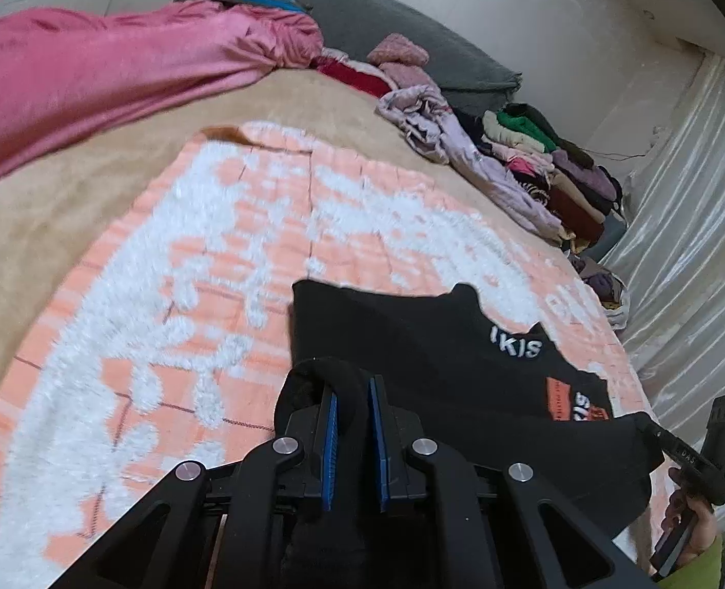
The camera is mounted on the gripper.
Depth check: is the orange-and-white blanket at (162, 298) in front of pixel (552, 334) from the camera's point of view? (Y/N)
Y
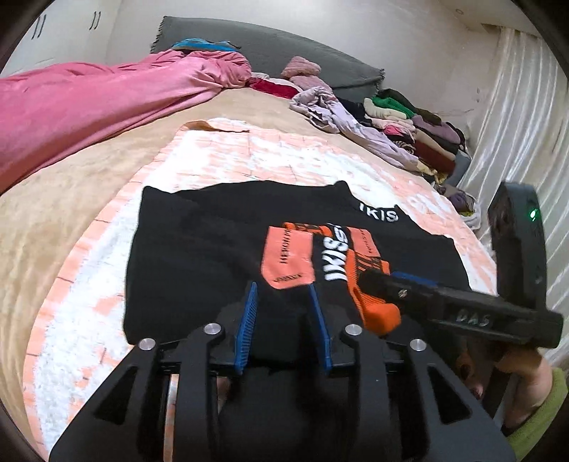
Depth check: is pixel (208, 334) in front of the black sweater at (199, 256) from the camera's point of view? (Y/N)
Y
